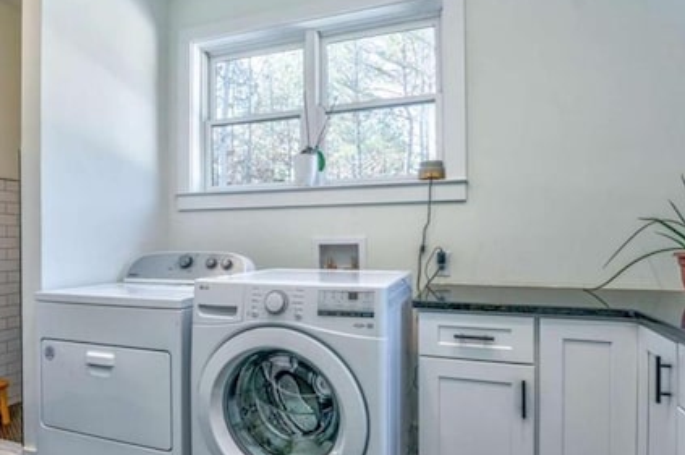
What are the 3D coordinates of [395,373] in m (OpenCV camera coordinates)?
(0.17, 0.50, 1.54)

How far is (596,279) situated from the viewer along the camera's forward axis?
2.06 m

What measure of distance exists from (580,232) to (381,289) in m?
1.16

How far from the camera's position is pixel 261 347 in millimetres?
1454

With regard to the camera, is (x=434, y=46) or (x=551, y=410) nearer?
(x=551, y=410)

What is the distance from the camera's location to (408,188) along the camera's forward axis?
2.26 metres

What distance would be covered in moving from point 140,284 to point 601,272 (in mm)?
2144

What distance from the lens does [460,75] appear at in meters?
2.24

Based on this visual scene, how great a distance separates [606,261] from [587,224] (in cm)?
18

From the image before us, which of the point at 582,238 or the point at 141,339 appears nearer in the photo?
the point at 141,339

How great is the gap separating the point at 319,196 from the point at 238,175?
620mm

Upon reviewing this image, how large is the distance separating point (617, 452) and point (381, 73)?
6.43 feet

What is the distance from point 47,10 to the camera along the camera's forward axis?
192 centimetres

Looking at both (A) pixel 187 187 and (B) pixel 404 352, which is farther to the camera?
(A) pixel 187 187

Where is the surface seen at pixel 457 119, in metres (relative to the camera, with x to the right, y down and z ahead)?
(0.53, -0.51, 2.23)

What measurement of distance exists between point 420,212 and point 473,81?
0.67 m

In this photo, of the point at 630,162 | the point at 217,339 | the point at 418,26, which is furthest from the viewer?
the point at 418,26

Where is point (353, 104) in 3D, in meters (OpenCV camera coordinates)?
(0.05, -0.67, 2.50)

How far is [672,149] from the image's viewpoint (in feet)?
6.67

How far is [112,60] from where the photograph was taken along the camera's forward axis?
2294mm

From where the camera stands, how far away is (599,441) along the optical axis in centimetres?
153

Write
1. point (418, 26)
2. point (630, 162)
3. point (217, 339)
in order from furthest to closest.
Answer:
1. point (418, 26)
2. point (630, 162)
3. point (217, 339)

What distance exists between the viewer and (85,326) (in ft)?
5.51
